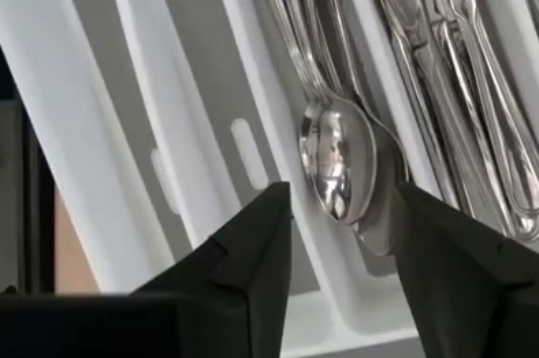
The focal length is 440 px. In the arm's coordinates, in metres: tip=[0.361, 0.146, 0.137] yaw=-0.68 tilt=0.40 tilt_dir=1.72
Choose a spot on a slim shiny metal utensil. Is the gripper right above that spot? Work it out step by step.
Slim shiny metal utensil: pixel (335, 140)
Where the gripper would land: (389, 154)
Error right in the picture ≈ -0.025 m
Error up in the picture ≈ 0.007 m
Picture right, in the arm's axes = (cos(yaw), sin(yaw)) = (cos(-0.68), sin(-0.68)) = (0.778, -0.629)
Picture up, in the arm's axes = (-sin(yaw), cos(yaw)) = (0.629, 0.778)
Move = error right · picture right + error up · picture up = -0.025 · (0.778, -0.629) + 0.007 · (0.629, 0.778) = (-0.015, 0.021) m
New position = tip + move = (0.361, 0.146) + (-0.015, 0.021) = (0.346, 0.167) m
Distance to move = √((-0.015)² + 0.021²) = 0.026 m
Lined up (within 0.02 m)? 0.026 ≥ 0.02, so no
